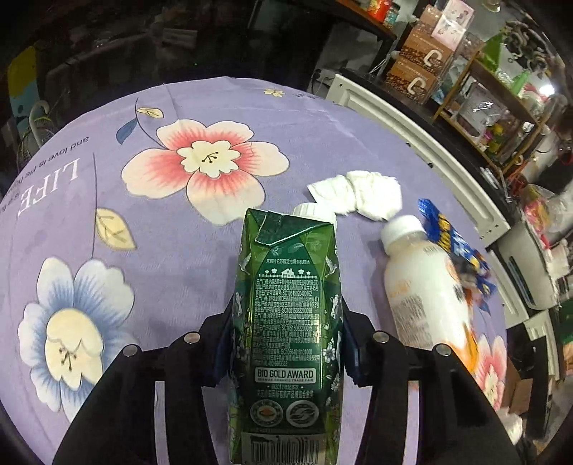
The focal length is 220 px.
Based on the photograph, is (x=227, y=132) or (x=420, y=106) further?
(x=420, y=106)

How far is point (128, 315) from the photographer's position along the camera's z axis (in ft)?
0.358

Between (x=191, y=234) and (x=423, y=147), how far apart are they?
694 mm

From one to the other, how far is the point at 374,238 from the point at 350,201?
0.043 m

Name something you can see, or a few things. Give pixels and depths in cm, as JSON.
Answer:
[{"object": "green milk carton", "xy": [287, 304], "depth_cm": 8.5}]

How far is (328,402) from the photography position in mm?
68

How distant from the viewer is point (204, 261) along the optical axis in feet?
0.474

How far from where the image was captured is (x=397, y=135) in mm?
583

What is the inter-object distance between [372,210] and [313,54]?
3.902 ft

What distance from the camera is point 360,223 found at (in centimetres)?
20.5

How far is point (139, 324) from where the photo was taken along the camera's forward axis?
109 millimetres

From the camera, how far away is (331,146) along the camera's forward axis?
266 mm

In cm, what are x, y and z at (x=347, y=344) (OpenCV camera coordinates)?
(2.5, 4.3, 8.1)

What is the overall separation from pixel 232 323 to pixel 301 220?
58 mm

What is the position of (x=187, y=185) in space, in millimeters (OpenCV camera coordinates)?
(-86, -48, 174)

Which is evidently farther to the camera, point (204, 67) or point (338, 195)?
point (204, 67)

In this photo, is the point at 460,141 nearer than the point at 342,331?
No

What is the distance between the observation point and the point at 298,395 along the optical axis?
6.7 centimetres
